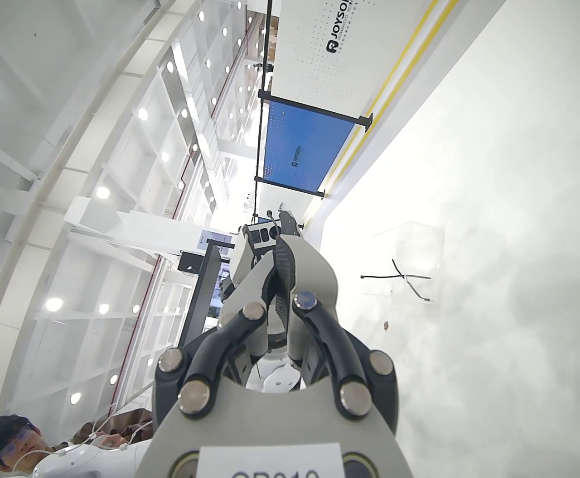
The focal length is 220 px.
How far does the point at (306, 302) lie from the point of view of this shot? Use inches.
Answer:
3.3 in.
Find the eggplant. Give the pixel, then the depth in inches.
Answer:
No eggplant in view.
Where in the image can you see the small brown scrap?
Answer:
(386, 326)
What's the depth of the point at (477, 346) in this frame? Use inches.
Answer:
7.4 in.
